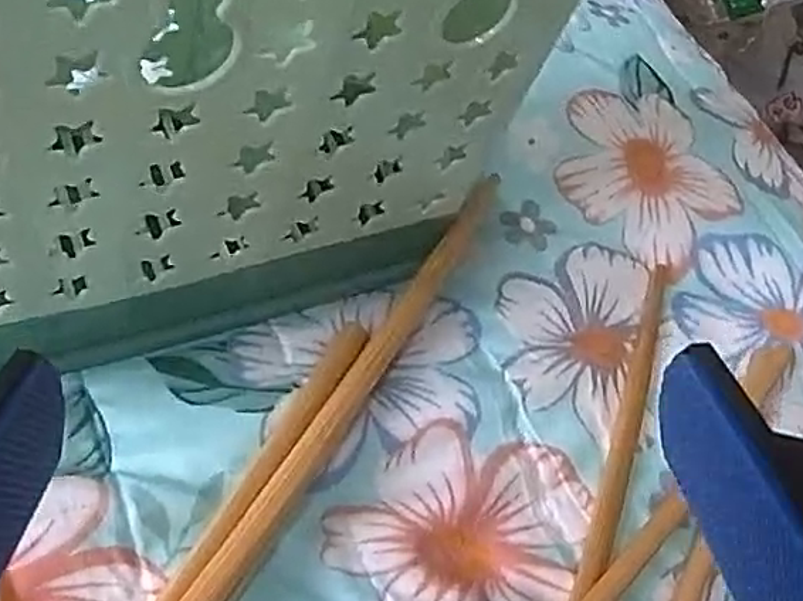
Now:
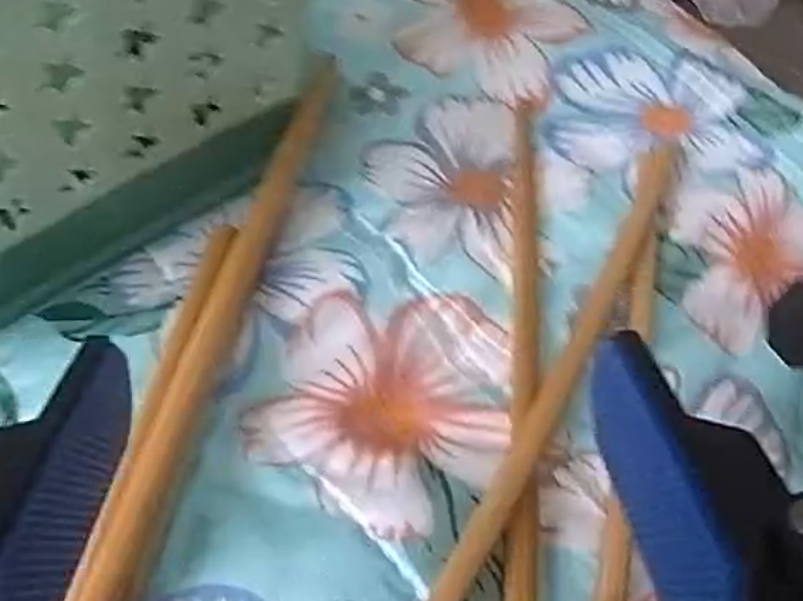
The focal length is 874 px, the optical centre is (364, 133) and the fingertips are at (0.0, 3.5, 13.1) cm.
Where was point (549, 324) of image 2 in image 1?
[632, 501]
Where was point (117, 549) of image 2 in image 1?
out of view
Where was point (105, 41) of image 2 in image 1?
[305, 136]
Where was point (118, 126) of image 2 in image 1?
[286, 211]
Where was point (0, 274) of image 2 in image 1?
[124, 316]
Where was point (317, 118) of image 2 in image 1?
[467, 236]
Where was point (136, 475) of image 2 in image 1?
[222, 552]
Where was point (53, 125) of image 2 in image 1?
[226, 198]
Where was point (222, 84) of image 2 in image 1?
[394, 191]
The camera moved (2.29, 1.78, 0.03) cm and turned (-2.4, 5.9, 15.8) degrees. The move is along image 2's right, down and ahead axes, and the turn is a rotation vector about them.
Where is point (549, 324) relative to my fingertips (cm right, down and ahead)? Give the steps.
Match in image 1: (632, 501)
Lens distortion: too large to triangulate
Depth by eye ≈ 21.3 cm
Right of the camera ≈ 4.7 cm
Down from the camera ≈ 4.8 cm
From the fingertips = (right, down, depth) - fingertips = (4.7, 4.8, 21.3) - (0.0, 3.5, 13.1) = (4.7, 1.3, 8.2) cm
Between the fingers? no
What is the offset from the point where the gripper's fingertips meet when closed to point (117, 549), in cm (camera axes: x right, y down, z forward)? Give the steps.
Match in image 1: out of view, so can't triangulate
Depth by eye ≈ 15.1 cm
Right of the camera ≈ -4.8 cm
Down from the camera ≈ 8.1 cm
From the fingertips = (right, down, depth) - fingertips = (-4.8, 8.1, 15.1) - (0.0, 3.5, 13.1) = (-4.8, 4.6, 2.0) cm
Between the fingers? no
